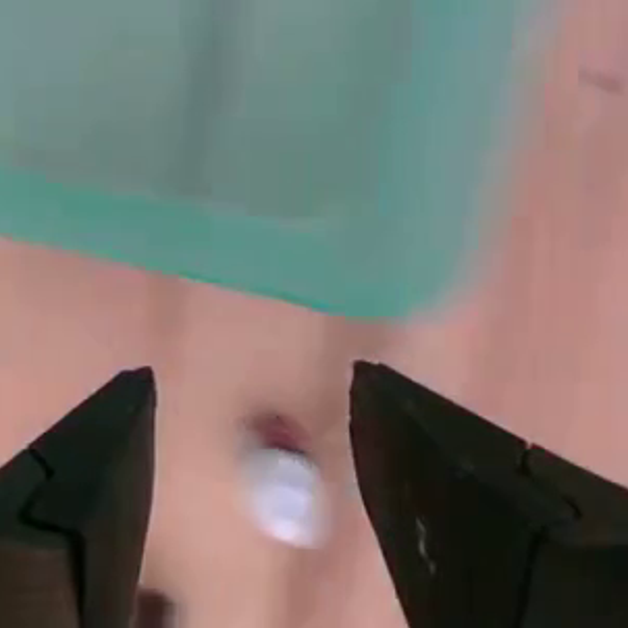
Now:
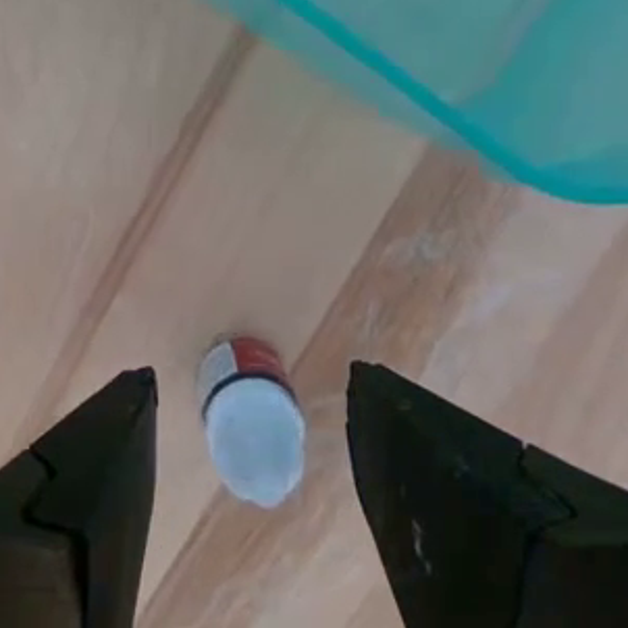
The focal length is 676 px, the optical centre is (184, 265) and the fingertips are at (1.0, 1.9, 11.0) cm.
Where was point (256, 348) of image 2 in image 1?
[271, 423]
